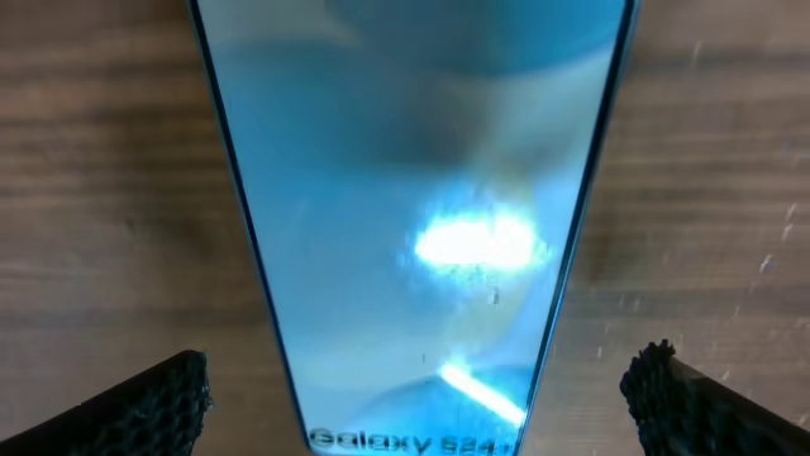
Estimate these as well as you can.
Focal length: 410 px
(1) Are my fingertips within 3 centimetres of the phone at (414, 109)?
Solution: No.
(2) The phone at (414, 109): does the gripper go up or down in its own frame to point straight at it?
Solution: Up.
